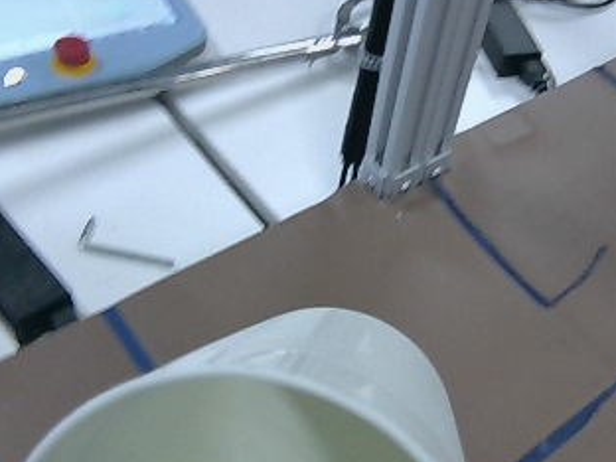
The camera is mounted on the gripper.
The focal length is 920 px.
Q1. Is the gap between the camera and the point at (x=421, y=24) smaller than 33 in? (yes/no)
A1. Yes.

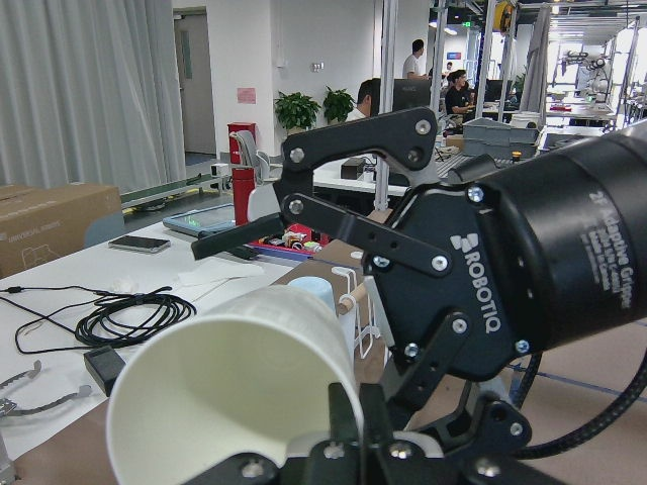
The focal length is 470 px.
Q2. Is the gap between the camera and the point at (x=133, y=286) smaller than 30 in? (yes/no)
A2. No.

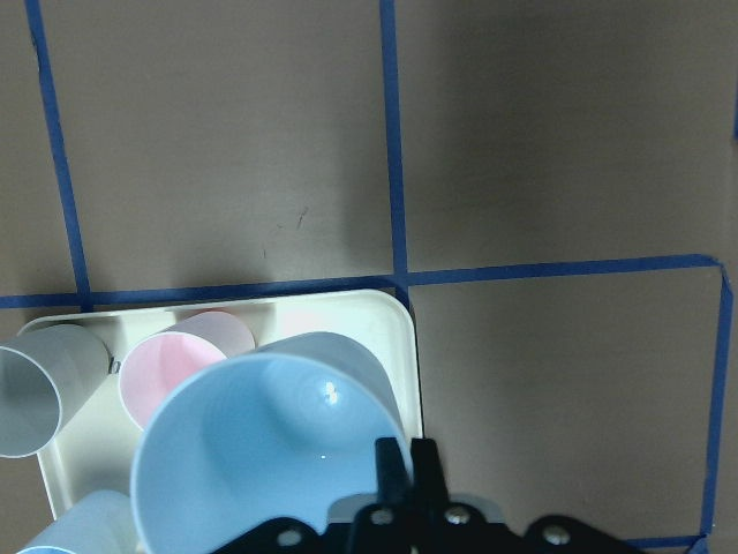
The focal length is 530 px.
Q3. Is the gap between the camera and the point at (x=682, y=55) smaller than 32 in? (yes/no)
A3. Yes.

